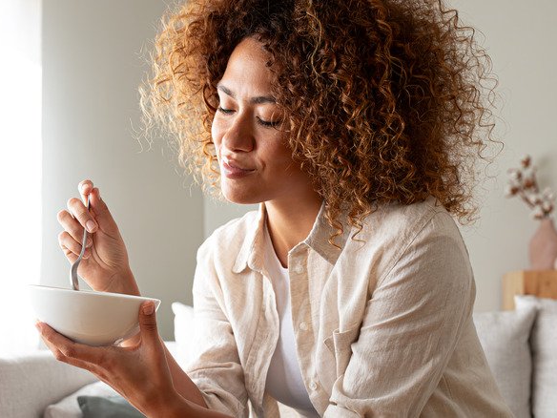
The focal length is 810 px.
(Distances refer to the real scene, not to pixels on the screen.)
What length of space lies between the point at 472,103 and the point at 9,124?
1.72 m

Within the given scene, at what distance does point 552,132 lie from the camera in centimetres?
344

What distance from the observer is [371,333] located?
4.45 feet

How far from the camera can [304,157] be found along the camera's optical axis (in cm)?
140

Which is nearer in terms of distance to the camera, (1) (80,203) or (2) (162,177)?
(1) (80,203)

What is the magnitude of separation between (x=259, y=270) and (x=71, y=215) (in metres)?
0.41

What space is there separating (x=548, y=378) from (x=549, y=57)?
4.93ft

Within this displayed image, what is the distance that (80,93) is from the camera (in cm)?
313

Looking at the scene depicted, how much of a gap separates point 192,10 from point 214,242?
1.61 feet

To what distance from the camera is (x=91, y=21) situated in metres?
3.21

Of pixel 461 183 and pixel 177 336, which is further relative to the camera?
pixel 177 336

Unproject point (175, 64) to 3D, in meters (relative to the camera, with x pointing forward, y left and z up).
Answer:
(1.72, 0.22, 0.31)

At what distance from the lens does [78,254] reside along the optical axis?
4.32ft

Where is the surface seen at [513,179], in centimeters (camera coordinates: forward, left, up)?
(341, -99, 12)

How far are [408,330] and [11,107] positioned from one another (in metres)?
1.86

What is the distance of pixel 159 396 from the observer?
121cm

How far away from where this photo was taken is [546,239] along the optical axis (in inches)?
129

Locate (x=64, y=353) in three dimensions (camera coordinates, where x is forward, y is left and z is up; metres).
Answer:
(1.09, 0.29, -0.20)

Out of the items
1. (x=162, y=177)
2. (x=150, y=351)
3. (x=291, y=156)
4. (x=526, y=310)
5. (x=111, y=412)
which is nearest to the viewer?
(x=150, y=351)

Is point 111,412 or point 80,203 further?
point 111,412

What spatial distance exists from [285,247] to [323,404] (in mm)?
310

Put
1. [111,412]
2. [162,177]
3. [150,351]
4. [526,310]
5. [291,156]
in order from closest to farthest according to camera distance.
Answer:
[150,351]
[291,156]
[111,412]
[526,310]
[162,177]

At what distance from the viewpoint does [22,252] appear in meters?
2.74
